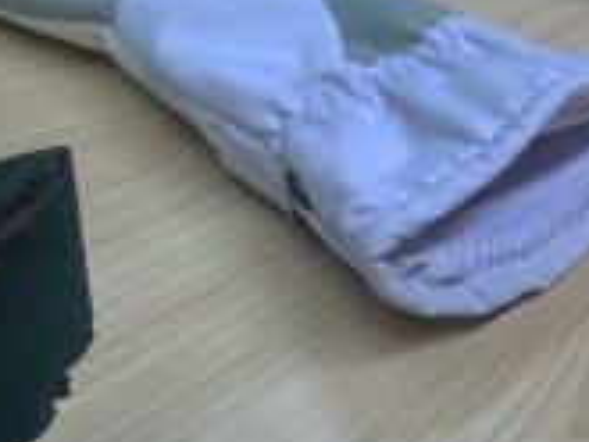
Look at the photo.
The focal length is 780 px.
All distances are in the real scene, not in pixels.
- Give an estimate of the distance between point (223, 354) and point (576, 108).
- ~9.4 cm
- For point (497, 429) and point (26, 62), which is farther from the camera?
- My answer is point (26, 62).
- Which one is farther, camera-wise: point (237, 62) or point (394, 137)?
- Point (237, 62), it's more distant.
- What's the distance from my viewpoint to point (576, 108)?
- That's 16.7 cm.
